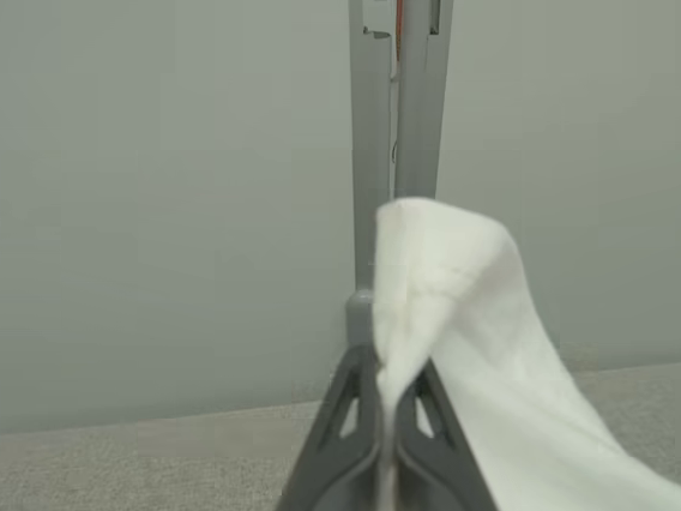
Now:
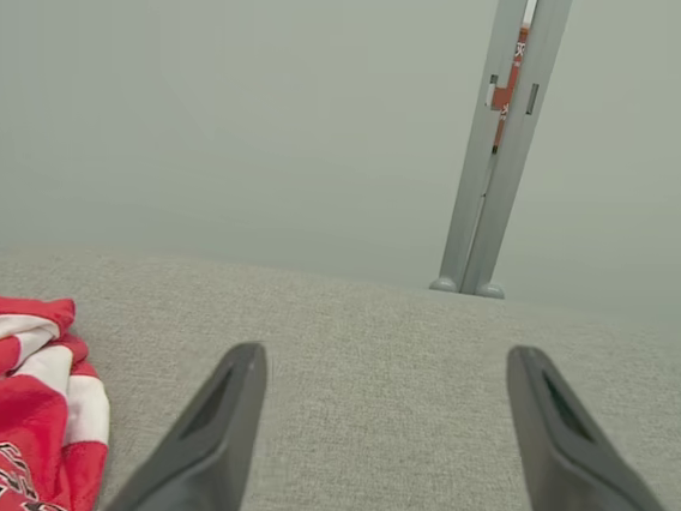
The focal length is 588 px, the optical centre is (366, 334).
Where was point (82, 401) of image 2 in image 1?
out of view
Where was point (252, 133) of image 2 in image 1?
[17, 141]
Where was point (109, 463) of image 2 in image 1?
out of view
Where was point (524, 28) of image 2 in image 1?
out of view
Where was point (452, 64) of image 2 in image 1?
out of view
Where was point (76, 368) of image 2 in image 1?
out of view
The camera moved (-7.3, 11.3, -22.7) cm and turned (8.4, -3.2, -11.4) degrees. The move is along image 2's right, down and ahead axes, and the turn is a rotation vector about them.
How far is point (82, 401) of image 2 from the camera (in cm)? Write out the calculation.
Match in image 1: out of view, so can't triangulate
Estimated depth ≈ 25.8 cm
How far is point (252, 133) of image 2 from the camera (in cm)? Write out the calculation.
Match in image 1: (17, 141)
Lens distortion: small
Without the rotation = (17, 141) rotated by (-8.4, 3.2, 11.4) degrees = (107, 180)
Disparity in x = 107 − 252 = -145 px
Pixels from centre = 107 − 366 = -259 px
Depth = (focal length × move right − pixels from centre × move ahead) / disparity = (588 × (-7.3) − (-259) × (-22.7)) / (-145) = (-4292.4 − 5879.3) / (-145) = -10171.7 / (-145) = 70.1 cm
